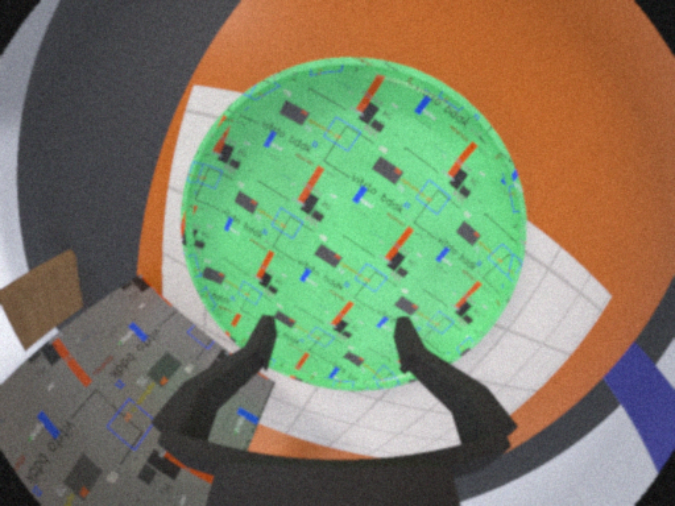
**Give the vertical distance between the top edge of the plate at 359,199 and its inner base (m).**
about 0.013 m

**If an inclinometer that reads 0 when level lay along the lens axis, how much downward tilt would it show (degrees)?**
about 68°

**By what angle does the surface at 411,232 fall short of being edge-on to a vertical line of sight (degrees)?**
about 90°

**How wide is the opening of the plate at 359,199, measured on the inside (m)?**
about 0.203 m

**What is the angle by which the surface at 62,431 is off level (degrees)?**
about 90°

